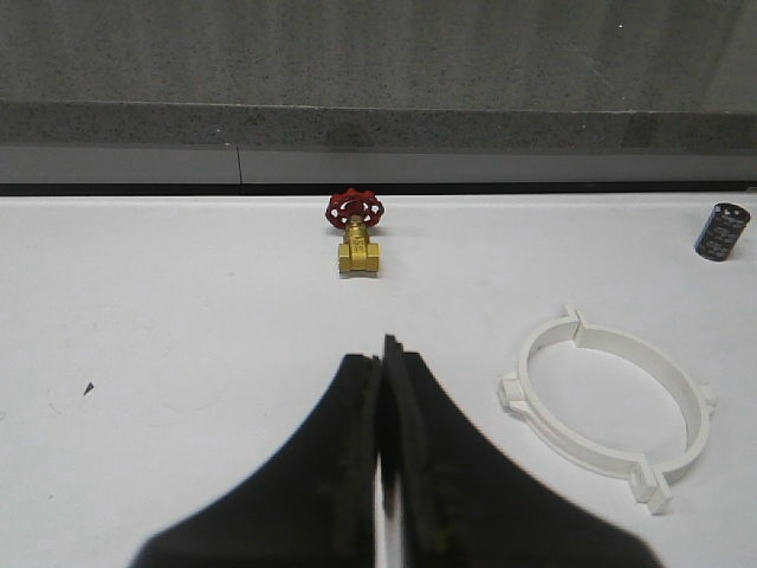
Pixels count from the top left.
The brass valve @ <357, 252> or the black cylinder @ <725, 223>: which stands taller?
The black cylinder.
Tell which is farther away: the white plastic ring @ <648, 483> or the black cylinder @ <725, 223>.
The black cylinder.
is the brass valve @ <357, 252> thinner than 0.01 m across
No.
